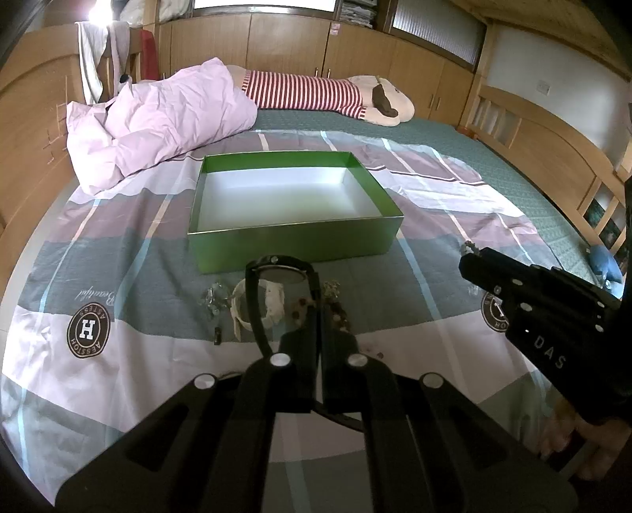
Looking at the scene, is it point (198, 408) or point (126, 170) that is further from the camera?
point (126, 170)

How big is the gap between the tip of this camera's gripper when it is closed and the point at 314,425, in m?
0.142

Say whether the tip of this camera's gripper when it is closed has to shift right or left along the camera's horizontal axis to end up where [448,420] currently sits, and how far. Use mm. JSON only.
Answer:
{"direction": "right", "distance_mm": 37}

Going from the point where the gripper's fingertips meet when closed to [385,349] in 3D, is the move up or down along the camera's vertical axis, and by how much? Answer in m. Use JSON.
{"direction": "down", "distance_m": 0.078}

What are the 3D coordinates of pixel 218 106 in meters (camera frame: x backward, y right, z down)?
(-0.519, -0.256, -0.378)

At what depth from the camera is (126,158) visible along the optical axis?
0.375 metres

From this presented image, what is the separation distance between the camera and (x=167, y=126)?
436mm

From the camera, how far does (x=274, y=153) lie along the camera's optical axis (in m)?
0.400

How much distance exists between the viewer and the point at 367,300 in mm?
299

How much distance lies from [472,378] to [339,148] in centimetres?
60.8

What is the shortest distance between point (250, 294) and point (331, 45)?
128.3 centimetres

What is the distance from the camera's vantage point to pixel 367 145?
0.663 metres

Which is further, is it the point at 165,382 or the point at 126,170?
the point at 126,170

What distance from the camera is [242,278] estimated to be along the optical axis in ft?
0.963

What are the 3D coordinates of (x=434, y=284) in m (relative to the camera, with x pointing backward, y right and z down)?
(-0.332, 0.177, 0.051)

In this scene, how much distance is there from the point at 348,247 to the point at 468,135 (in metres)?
1.539

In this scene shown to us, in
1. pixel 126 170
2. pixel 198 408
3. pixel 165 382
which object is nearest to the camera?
pixel 198 408

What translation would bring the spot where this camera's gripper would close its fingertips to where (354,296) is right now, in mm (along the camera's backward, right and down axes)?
(-170, 49, 24)

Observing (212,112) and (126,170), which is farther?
(212,112)

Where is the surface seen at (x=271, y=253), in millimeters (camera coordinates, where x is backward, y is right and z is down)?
(-292, -53, 4)

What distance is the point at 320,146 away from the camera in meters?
0.622

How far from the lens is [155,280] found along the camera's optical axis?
26.4cm

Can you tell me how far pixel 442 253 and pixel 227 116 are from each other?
1.984 feet

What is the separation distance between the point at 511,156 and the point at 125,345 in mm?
1732

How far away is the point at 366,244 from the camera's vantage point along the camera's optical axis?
12.95 inches

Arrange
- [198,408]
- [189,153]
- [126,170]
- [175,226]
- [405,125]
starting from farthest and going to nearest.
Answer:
[405,125], [189,153], [126,170], [175,226], [198,408]

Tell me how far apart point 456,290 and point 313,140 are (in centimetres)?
54.1
